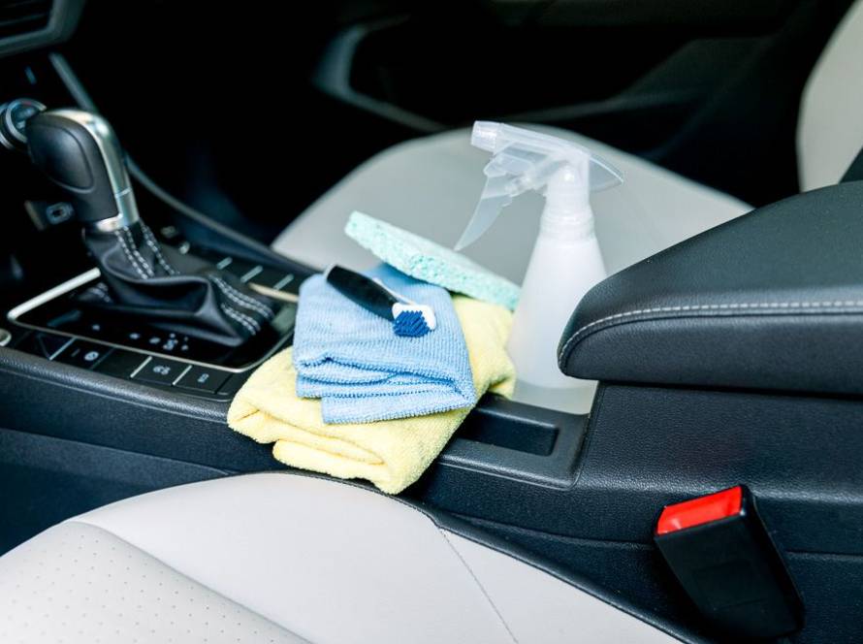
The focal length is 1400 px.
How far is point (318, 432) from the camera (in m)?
0.84
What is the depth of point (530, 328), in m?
0.92
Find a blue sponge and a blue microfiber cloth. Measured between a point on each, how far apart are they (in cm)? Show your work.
Blue sponge: at (430, 260), depth ≈ 94.0 cm
Blue microfiber cloth: at (378, 356), depth ≈ 84.8 cm
Gap in the image plane ≈ 6.9 cm
Depth gap = 94.0 - 84.8 = 9.2 cm
Distance = sqrt(gap in the image plane^2 + depth gap^2) = sqrt(6.9^2 + 9.2^2) = 11.5 cm
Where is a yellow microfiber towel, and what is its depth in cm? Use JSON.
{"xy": [369, 439], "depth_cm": 82.4}
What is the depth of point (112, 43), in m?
1.15
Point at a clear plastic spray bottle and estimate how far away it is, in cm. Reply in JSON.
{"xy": [555, 238], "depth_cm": 87.9}
